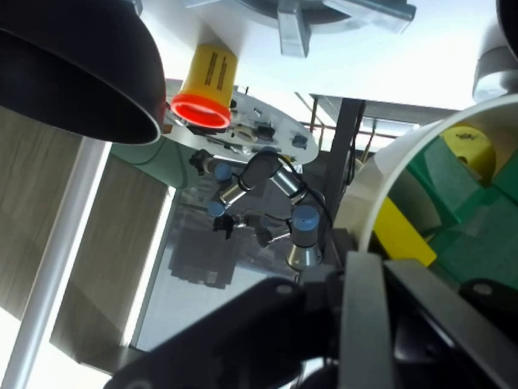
A gripper closing on the red-and-yellow container at pixel (201,101) needs an opening of about 4cm.
Tip to tip, the red-and-yellow container at pixel (201,101) measures about 7cm.
The red-and-yellow container at pixel (201,101) lies at roughly 36cm from the camera.
